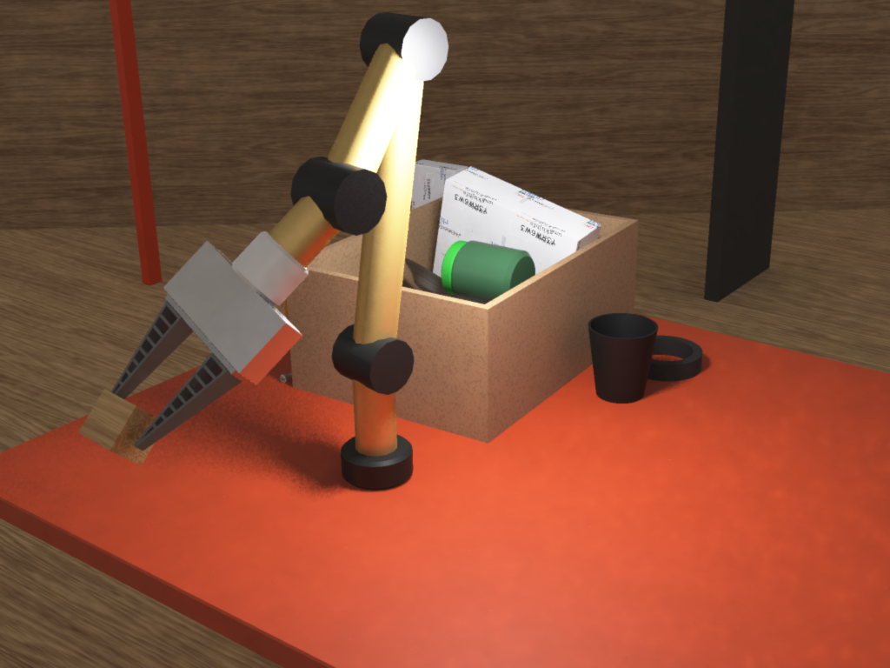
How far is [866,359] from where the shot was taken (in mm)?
3190

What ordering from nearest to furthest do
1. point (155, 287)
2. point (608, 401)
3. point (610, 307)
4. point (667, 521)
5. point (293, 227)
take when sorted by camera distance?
point (293, 227)
point (667, 521)
point (608, 401)
point (610, 307)
point (155, 287)

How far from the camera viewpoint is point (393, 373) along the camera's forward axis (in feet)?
4.129

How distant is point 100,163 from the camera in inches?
170.47

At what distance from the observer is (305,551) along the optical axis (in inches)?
46.71

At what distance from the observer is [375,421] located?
128.1 centimetres

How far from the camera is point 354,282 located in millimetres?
1430

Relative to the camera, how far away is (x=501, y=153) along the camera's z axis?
171.86 inches

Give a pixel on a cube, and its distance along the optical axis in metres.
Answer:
(117,426), 1.062 metres

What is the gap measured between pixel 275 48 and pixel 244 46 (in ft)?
0.362

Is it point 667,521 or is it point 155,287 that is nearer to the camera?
point 667,521

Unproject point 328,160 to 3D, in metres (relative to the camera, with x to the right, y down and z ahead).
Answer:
(-0.108, -0.160, 1.092)

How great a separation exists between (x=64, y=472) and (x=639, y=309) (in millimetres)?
2450

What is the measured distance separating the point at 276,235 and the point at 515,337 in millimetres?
415

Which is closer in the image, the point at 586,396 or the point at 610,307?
the point at 586,396

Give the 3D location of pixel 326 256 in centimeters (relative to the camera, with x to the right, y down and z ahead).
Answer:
(-15.4, -10.1, 153.7)

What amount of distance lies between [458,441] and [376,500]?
0.162 meters

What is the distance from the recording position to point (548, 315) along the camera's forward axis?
1.463 meters
